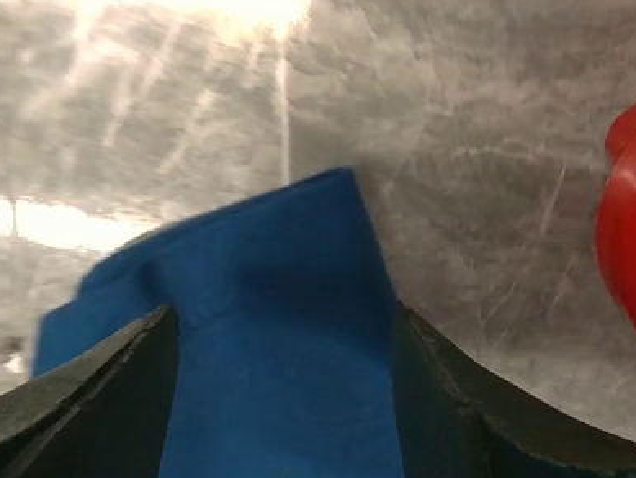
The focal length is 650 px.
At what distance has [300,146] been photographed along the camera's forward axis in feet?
0.514

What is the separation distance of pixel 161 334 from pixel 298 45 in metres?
0.073

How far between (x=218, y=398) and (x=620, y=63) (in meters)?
0.133

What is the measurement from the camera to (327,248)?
16.1cm

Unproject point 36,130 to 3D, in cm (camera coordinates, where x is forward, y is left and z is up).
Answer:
(16.4, 7.3, 2.8)

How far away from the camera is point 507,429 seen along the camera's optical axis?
0.078m

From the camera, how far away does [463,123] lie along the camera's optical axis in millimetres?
150

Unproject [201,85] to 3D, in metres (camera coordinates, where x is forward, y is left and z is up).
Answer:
(0.155, 0.028, 0.037)

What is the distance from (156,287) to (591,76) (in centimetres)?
11.8

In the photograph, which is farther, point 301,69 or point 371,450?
point 371,450

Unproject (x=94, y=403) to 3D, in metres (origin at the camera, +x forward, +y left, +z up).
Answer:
(0.090, 0.032, -0.023)

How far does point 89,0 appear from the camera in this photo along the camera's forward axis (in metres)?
0.151

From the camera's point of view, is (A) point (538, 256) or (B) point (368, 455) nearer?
(A) point (538, 256)

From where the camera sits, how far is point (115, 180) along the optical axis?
166 mm

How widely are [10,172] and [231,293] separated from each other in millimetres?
67

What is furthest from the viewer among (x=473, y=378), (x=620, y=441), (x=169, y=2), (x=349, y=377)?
(x=349, y=377)

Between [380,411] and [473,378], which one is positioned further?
[380,411]

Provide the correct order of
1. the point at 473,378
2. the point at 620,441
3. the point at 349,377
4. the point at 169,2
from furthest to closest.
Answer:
the point at 349,377
the point at 169,2
the point at 473,378
the point at 620,441

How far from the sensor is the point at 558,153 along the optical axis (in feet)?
0.492

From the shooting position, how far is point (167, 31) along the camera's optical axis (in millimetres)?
152

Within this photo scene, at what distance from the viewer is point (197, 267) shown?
6.61 inches
